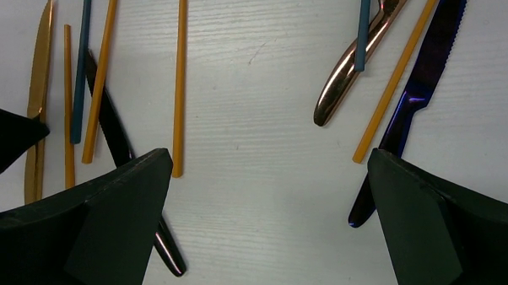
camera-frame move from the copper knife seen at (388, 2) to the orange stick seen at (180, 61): 6 inches left, 1 inch down and 2 inches forward
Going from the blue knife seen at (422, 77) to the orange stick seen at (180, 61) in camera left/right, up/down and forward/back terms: 7 inches left, 1 inch up and 2 inches forward.
